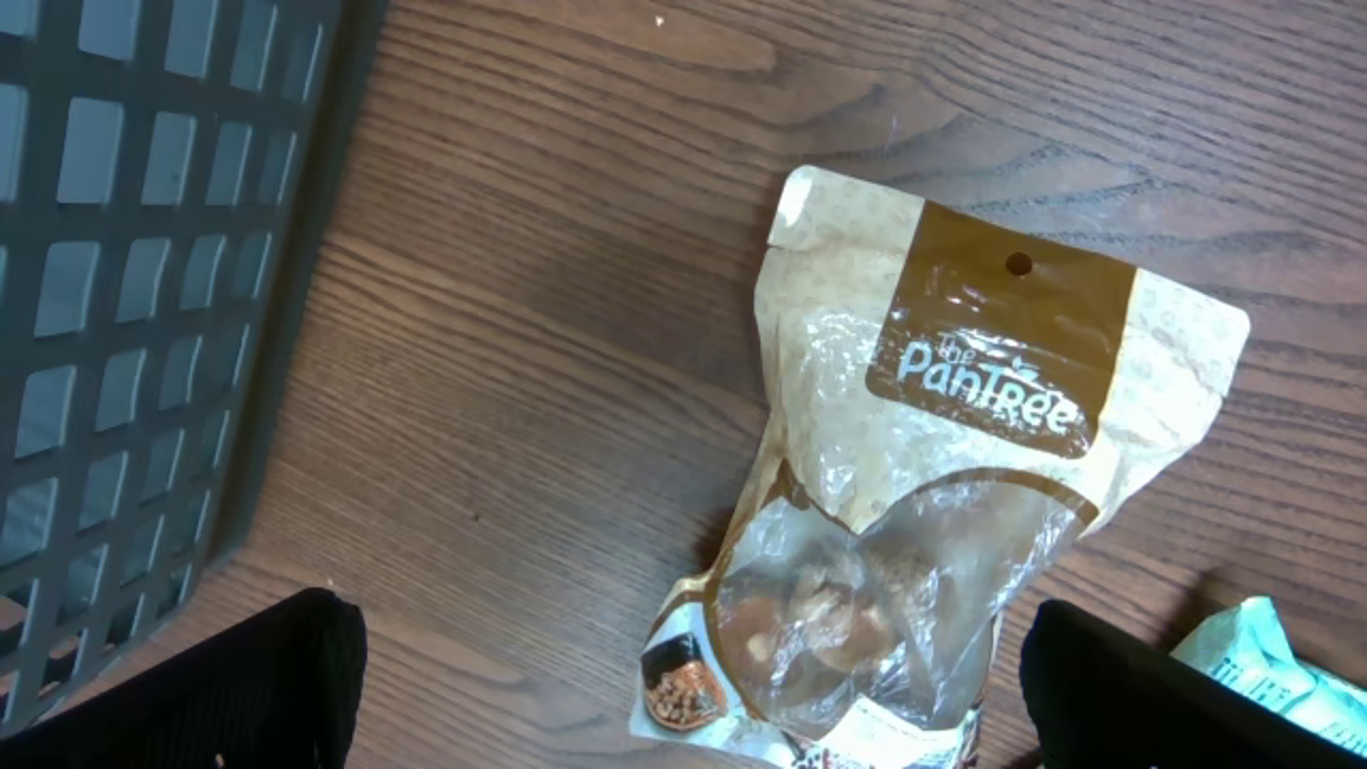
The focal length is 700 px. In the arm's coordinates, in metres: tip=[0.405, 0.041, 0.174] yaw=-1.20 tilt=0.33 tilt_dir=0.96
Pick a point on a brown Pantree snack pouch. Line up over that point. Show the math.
Brown Pantree snack pouch: pixel (998, 372)
Going straight down, the gripper lands at: (767, 404)
Offset right in the image ≈ 0.072 m
Offset up in the image ≈ 0.018 m
Image right, in the arm's axes = (cos(yaw), sin(yaw)) = (cos(-1.20), sin(-1.20)) = (0.362, -0.932)
Image up, in the arm's axes = (-sin(yaw), cos(yaw)) = (0.932, 0.362)
Move = offset right * image right + offset up * image up = 0.072 * (0.362, -0.932) + 0.018 * (0.932, 0.362) = (0.043, -0.061) m
Goal = tip + move = (0.405, 0.041) + (0.043, -0.061) = (0.448, -0.020) m
Distance to move = sqrt(0.043^2 + (-0.061)^2) = 0.075 m
Lined up to begin with (within 0.02 m)? 0.075 >= 0.02, so no
